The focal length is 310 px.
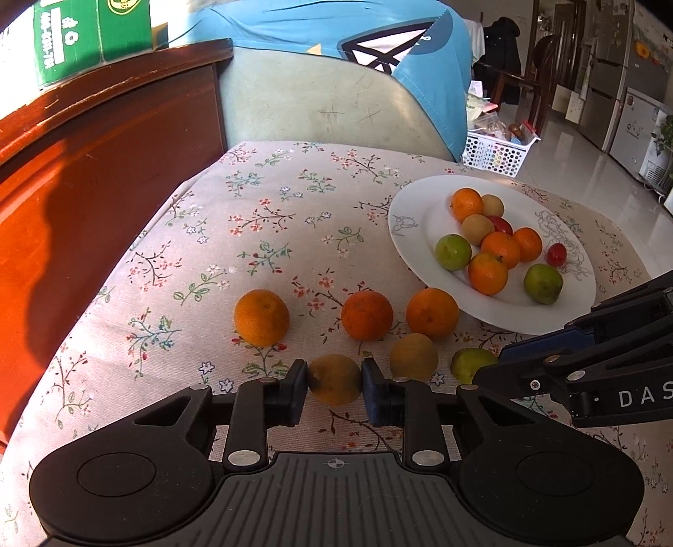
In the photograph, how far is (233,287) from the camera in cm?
22.5

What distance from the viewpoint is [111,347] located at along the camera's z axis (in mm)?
180

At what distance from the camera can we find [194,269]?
236 millimetres

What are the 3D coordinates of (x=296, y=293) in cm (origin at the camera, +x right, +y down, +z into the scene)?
(-2.9, 0.2, 22.2)

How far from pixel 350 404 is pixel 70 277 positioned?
24.0 cm

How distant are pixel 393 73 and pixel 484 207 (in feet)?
0.619

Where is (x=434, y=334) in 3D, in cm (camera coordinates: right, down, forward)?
(5.8, 2.6, 18.0)

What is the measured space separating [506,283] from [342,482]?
0.201 meters

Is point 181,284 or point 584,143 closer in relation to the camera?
point 181,284

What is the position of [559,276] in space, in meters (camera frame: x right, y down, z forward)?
(0.170, -0.011, 0.197)

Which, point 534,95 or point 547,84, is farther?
point 534,95

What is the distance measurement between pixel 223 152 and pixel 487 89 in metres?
2.117

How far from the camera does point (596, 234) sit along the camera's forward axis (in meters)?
0.294

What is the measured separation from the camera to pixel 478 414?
0.257 ft

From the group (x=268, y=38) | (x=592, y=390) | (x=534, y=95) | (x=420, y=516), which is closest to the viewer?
(x=420, y=516)

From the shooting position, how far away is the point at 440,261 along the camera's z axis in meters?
0.219

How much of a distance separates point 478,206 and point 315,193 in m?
0.159

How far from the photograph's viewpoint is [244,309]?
17.9 cm

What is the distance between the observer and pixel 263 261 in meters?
0.244

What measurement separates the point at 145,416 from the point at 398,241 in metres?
0.206

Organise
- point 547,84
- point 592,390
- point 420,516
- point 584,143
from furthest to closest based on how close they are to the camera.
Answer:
point 584,143 → point 547,84 → point 592,390 → point 420,516

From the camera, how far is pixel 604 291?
23.1cm

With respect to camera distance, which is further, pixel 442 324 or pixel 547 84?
pixel 547 84
